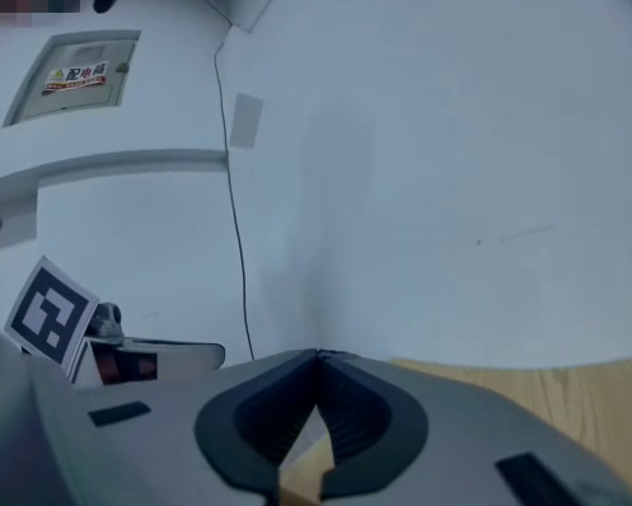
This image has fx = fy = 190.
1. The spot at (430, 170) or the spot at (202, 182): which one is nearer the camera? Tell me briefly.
Should be the spot at (430, 170).
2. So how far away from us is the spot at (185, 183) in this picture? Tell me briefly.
About 0.560 metres.
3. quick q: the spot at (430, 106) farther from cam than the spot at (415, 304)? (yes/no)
no
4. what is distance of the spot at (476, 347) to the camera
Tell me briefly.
0.270 metres.
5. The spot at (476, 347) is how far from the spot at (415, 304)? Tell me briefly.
It's about 0.145 metres.
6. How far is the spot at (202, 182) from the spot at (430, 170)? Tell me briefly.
That's roughly 0.684 metres.
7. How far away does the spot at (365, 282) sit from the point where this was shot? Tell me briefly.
It's about 0.433 metres away.
